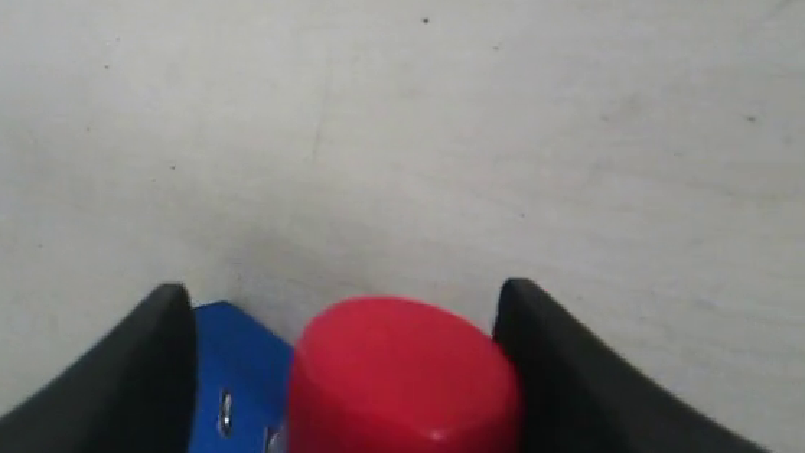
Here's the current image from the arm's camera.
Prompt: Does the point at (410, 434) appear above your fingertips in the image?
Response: no

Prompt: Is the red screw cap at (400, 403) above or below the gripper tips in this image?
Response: below

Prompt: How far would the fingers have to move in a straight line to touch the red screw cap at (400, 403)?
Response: 3.2 centimetres

